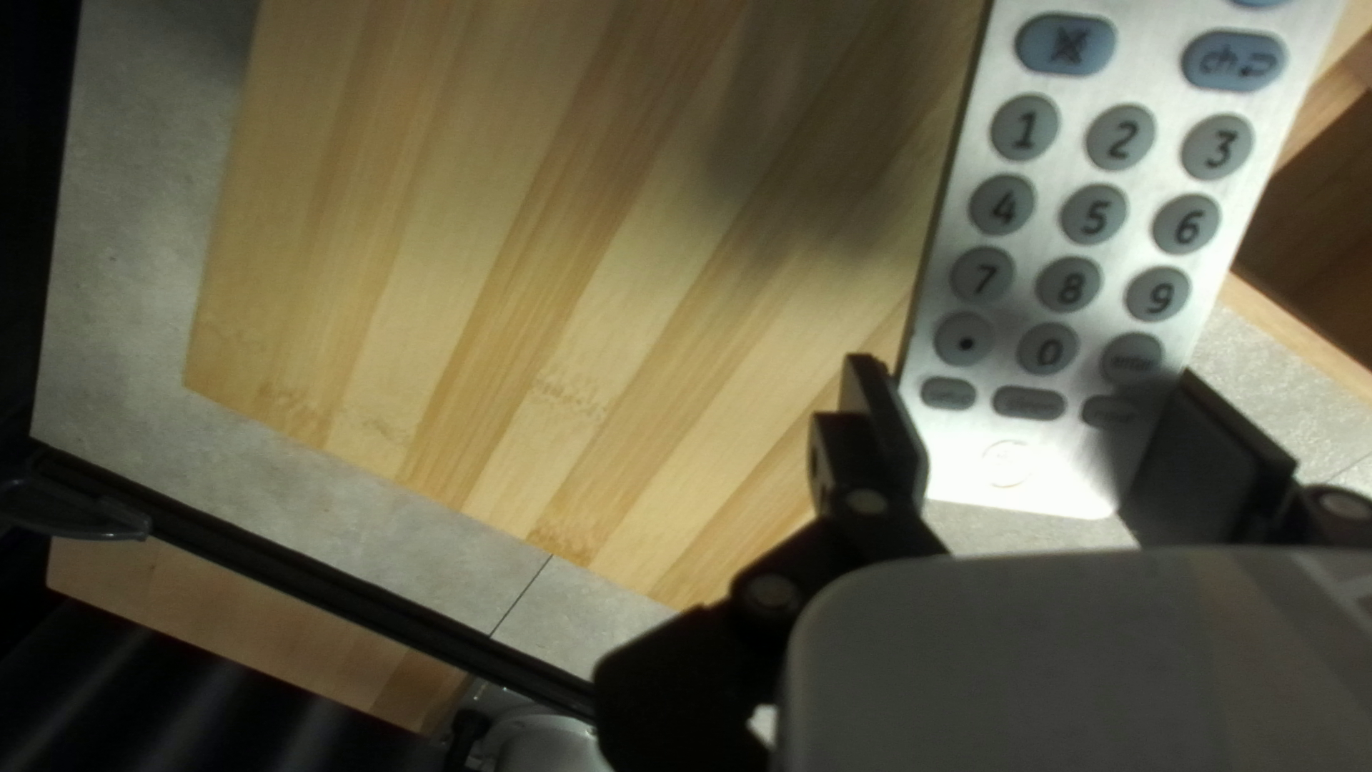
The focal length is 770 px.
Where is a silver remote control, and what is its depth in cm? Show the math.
Location: (1052, 307)
Endpoints: (942, 198), (1226, 272)
Size in the image = sqrt((1226 - 942)^2 + (272 - 198)^2) = 293 px
Actual size ≈ 4.8 cm
Depth = focal length * actual size / size in the image = 770 * 4.8 / 293 = 12.6 cm
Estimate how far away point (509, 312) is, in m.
0.198
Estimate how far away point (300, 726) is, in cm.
69.0
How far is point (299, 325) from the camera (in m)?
0.204
